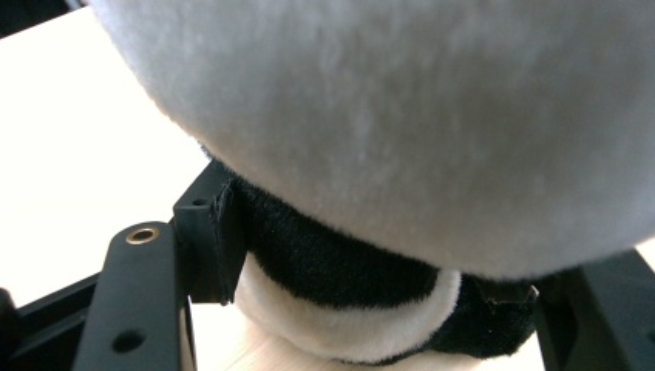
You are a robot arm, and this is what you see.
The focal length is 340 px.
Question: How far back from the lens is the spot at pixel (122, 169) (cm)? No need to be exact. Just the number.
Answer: 22

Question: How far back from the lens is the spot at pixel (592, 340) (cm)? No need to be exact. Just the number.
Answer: 6

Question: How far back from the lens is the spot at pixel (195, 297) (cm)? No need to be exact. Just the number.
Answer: 8

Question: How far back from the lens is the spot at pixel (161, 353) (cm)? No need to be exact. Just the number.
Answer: 5

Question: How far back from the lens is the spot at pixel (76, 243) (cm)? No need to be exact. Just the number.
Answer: 19

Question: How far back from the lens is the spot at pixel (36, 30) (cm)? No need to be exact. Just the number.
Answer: 35

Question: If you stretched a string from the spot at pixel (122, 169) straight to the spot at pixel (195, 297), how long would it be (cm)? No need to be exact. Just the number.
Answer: 18

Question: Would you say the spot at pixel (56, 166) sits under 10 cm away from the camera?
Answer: No

